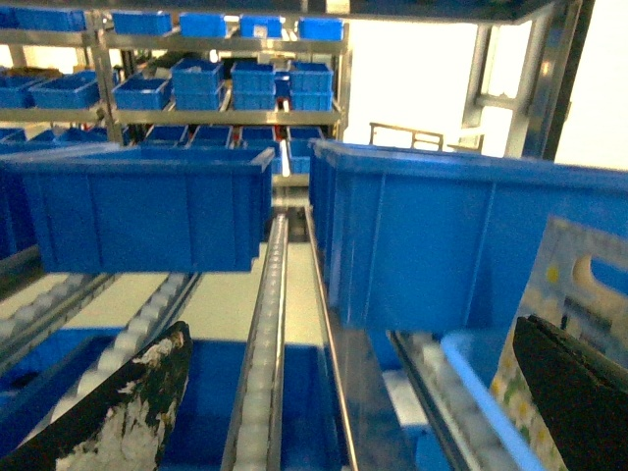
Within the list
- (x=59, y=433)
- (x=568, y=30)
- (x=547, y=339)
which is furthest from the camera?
(x=568, y=30)

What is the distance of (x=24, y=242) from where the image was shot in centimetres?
57.5

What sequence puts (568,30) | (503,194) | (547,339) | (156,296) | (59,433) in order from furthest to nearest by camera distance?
(568,30) > (156,296) > (503,194) > (547,339) > (59,433)

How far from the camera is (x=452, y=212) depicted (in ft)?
1.20

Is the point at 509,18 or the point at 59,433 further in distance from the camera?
the point at 509,18

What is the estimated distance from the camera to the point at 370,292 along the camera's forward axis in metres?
0.39

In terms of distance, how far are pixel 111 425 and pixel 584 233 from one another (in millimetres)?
260

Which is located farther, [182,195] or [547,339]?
[182,195]

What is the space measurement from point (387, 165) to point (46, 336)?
462 millimetres

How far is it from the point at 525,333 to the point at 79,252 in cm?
63.2

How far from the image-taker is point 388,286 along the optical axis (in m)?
0.39

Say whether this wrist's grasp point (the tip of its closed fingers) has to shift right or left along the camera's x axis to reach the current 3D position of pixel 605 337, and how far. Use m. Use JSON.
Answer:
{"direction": "right", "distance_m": 0.145}

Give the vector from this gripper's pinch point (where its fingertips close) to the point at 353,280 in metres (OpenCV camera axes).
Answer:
(0.019, 0.012, 0.279)

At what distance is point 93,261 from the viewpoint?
585mm

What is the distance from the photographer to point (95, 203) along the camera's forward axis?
21.96 inches

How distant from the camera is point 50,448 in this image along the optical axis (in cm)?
6.1

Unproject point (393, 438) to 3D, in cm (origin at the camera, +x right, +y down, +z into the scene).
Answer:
(4.6, 13.0, 26.3)

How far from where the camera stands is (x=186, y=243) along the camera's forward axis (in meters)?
0.59

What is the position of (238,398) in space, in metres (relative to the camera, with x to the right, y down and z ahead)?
(-0.074, 0.135, 0.341)

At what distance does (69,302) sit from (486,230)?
53.4 centimetres

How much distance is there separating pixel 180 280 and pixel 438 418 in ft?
1.41

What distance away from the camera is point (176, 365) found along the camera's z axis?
89 mm

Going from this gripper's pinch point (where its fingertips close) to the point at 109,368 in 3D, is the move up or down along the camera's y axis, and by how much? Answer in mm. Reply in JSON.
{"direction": "down", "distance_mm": 97}

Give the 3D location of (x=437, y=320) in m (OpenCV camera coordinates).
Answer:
(0.114, 0.078, 0.403)

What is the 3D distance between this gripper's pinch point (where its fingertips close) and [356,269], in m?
0.28

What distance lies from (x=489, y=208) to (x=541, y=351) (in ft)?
0.95

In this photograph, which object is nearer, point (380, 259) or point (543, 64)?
point (380, 259)
